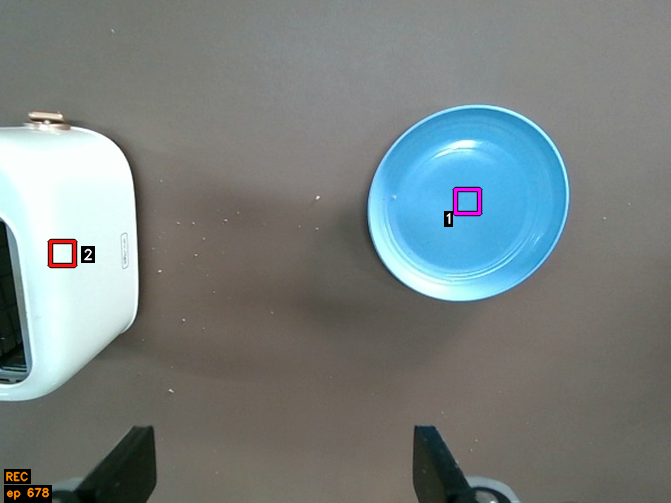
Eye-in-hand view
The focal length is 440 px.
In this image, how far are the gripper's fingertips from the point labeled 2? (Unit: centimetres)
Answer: 27.2 centimeters
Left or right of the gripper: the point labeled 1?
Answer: Right
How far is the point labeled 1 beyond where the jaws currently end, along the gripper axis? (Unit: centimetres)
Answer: 30.1 centimeters
